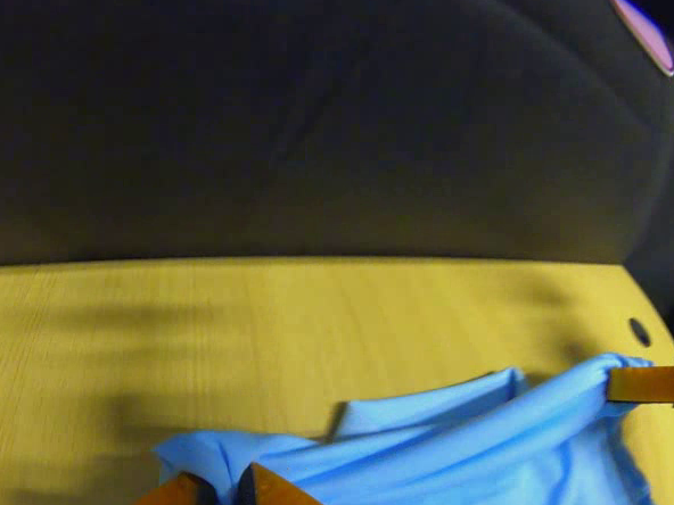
Q1. Estimate depth: the blue shirt near (483, 490).
A1. about 16.0 centimeters

Q2. Camera distance of point (325, 187)?
A2. about 21.0 centimeters

Q3. Along the viewing direction, how far away is point (455, 472)?
A3. about 16.0 centimeters

Q4. Please report the distance between the lens and point (73, 114).
A4. about 11.6 centimeters

Q5. Identify the one closer to the camera: point (175, 498) or point (471, 346).
A5. point (175, 498)

Q6. how far away is point (485, 149) from the camera in this shot
A6. about 20.8 centimeters

Q7. Give me the direct distance from the blue shirt near (483, 490) to point (455, 472).
A7. about 3.1 centimeters

Q8. From where this photo was taken, how far away is point (444, 444)?
A8. about 16.3 centimeters

